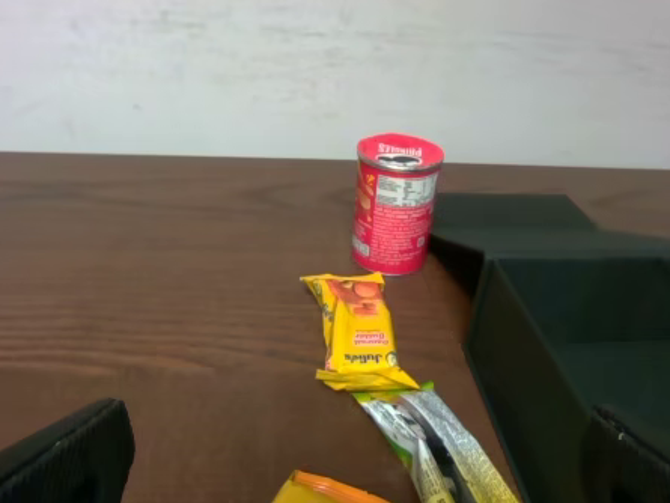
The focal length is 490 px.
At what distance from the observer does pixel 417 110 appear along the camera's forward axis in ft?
2.018

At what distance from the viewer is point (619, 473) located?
7.9 centimetres

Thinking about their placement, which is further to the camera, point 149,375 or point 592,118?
point 592,118

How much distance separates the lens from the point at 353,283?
35.6cm

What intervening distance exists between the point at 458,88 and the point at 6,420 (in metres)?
0.554

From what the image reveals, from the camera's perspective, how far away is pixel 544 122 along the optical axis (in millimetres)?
627

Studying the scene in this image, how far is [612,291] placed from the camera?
32.7 cm

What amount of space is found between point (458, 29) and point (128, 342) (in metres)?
0.487

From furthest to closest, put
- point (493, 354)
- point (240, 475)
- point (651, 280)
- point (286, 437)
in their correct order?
point (651, 280) > point (493, 354) > point (286, 437) > point (240, 475)

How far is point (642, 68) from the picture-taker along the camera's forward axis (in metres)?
0.594

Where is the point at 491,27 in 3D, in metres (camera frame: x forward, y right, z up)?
(0.565, 0.184, 0.262)

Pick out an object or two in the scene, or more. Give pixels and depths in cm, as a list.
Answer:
- orange-yellow packet (325, 500): 22.8 cm
- can (393, 204): 38.4 cm

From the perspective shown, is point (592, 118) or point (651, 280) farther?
point (592, 118)

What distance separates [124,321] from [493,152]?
500mm

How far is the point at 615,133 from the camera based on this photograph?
63.7cm

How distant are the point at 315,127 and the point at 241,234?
223 mm

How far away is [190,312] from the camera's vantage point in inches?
14.50

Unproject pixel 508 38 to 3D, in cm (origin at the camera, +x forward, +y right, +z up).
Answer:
(57.2, 20.6, 25.3)
